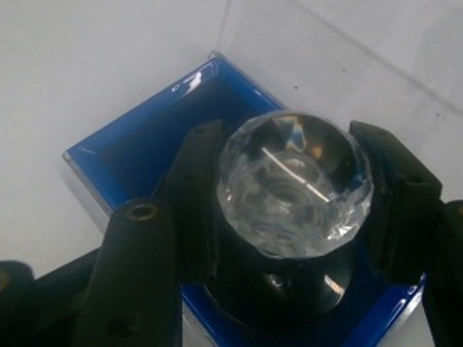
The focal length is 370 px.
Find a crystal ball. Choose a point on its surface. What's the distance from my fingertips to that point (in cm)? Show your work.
Where the fingertips would meet: pixel (285, 165), depth ~ 11.2 cm
Crystal ball: pixel (294, 187), depth ~ 8.4 cm
Forward = object depth - fingertip depth = 8.4 - 11.2 = -2.8 cm
Right of the fingertips ~ 0.0 cm
Down from the fingertips ~ 0.3 cm
Straight-line distance = sqrt(forward**2 + right**2 + down**2) = sqrt((-2.8)**2 + 0.0**2 + 0.3**2) = 2.8 cm
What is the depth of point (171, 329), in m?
0.048
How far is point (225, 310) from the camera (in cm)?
9.7
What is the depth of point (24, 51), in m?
0.206
